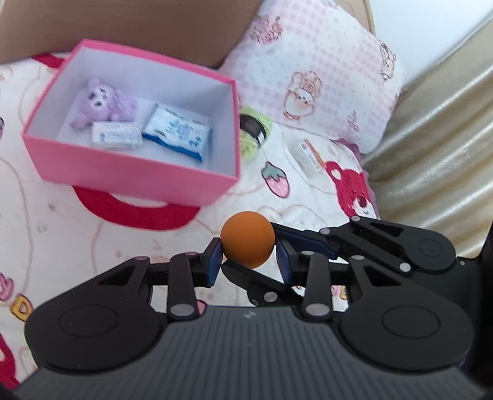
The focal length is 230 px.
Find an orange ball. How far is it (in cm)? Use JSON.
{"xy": [247, 238], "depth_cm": 14.1}
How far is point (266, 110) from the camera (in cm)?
52.5
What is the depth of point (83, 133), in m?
0.296
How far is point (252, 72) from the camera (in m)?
0.461
